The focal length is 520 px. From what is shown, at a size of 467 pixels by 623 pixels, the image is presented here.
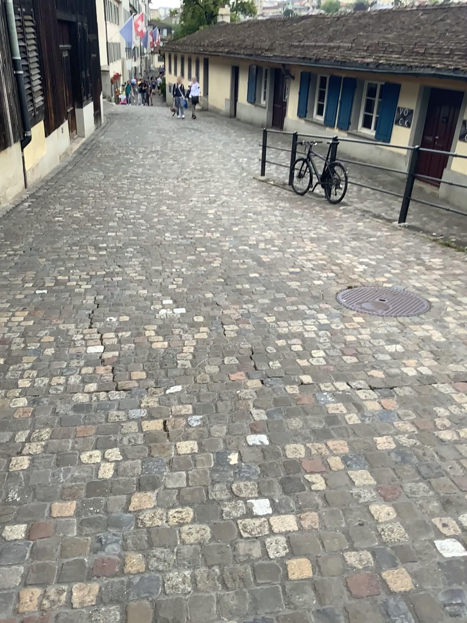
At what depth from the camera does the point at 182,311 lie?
384cm

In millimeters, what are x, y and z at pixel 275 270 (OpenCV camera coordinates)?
(385, -314, 4691)

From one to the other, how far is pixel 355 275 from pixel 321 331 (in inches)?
52.3

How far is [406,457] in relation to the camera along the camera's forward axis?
7.31 feet

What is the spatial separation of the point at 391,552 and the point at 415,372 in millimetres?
1387

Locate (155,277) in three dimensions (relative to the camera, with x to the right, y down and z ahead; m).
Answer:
(-0.66, -0.23, 4.45)

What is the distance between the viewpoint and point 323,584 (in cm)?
165

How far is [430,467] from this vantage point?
7.12 feet

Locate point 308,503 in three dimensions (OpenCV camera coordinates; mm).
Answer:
(292, 762, 1976)

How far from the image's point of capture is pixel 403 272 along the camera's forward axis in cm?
487

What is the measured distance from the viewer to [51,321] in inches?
143

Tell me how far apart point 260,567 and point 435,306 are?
2905 mm

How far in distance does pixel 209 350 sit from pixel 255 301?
0.92m

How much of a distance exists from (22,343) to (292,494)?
208 cm

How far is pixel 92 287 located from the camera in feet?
13.9

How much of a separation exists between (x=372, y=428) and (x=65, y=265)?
324 centimetres

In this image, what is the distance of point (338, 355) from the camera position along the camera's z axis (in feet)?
10.4

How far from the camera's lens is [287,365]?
3057mm
